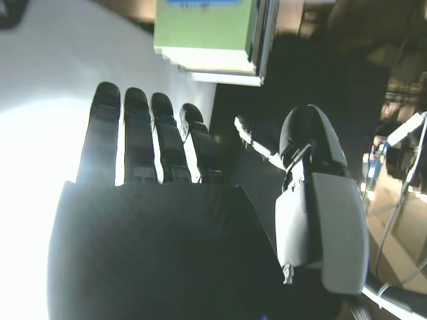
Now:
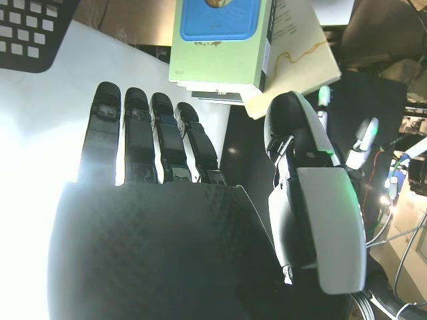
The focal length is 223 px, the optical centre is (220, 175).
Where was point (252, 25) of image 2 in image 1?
out of view
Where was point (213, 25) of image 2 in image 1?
out of view
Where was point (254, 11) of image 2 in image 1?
out of view
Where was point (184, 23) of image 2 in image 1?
out of view
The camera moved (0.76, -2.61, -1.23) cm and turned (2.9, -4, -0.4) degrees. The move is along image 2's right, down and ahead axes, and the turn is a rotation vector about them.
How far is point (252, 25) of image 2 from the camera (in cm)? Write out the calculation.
Match in image 1: out of view, so can't triangulate
Depth by eye ~ 34.7 cm
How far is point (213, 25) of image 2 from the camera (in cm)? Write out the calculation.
Match in image 1: out of view, so can't triangulate
Depth by eye ~ 36.8 cm
